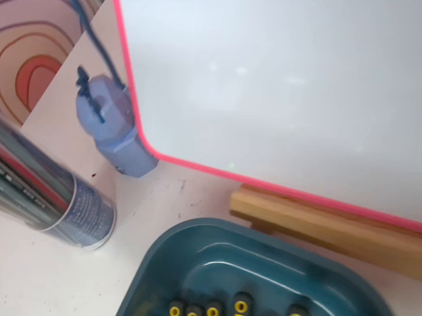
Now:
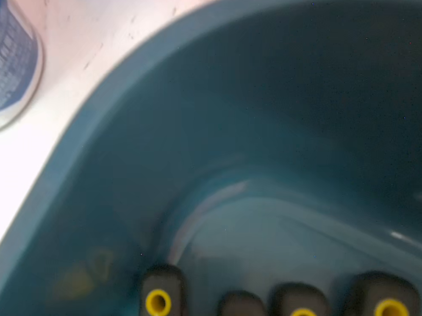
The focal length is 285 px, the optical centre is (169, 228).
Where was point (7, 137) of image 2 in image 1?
[104, 249]
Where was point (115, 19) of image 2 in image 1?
[143, 192]
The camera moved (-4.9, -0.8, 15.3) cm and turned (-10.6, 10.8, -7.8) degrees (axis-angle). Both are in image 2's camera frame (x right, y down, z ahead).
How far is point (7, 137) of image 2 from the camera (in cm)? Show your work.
Match in image 1: (104, 249)
Lens distortion: small, but non-square pixels can throw off triangulation
Depth ≈ 13.1 cm
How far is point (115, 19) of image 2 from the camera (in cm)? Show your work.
Match in image 1: (143, 192)
Lens distortion: small, but non-square pixels can throw off triangulation
Depth ≈ 13.0 cm
